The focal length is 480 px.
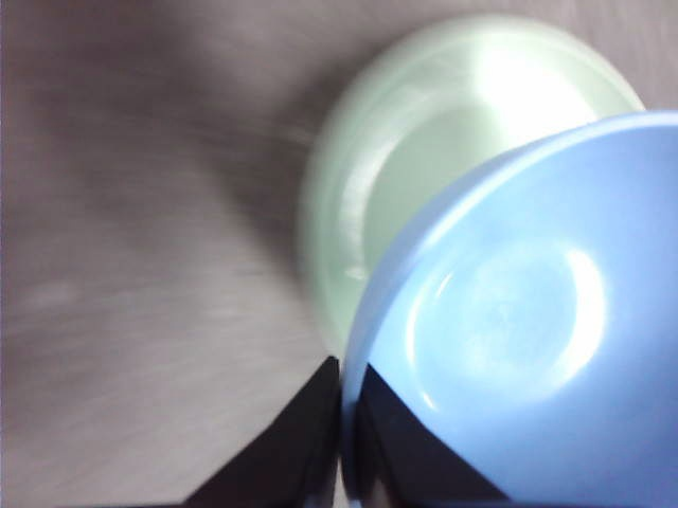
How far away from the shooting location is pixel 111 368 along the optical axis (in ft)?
0.69

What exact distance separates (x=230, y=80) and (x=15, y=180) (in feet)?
0.33

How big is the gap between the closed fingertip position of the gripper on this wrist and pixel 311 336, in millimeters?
113

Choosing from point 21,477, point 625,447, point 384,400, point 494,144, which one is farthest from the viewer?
point 494,144

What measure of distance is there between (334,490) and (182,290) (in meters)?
0.14

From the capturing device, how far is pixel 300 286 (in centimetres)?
23.3

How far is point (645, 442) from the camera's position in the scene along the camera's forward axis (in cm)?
16.0

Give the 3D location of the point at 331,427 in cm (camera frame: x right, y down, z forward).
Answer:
(-0.3, 3.4, 9.5)

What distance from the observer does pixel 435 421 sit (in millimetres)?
165

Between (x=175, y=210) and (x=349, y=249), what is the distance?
81mm

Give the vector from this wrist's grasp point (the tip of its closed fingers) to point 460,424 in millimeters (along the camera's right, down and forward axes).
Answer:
(39, 30, 45)

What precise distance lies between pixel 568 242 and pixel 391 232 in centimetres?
9.5

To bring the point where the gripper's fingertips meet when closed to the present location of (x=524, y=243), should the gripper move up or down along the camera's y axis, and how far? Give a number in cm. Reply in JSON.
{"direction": "up", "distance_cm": 3.3}

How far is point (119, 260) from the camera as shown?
211mm

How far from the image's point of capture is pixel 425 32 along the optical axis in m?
0.25

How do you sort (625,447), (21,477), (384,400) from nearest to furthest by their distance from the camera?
1. (384,400)
2. (625,447)
3. (21,477)

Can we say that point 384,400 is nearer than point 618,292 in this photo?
Yes

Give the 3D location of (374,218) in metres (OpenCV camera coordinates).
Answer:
(0.013, -0.018, 0.235)

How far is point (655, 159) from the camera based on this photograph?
126 mm

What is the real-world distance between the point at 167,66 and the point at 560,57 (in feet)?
0.64

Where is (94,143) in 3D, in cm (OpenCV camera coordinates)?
(-10.9, -4.8, 20.8)

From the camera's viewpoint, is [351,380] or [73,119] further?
[73,119]

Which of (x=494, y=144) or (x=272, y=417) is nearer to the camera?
(x=272, y=417)

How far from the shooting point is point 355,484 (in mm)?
105

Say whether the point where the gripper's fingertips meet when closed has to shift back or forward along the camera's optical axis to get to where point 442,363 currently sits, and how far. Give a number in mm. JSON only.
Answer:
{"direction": "forward", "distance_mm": 42}

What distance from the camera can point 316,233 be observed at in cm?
21.1

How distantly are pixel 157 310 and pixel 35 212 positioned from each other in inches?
2.52
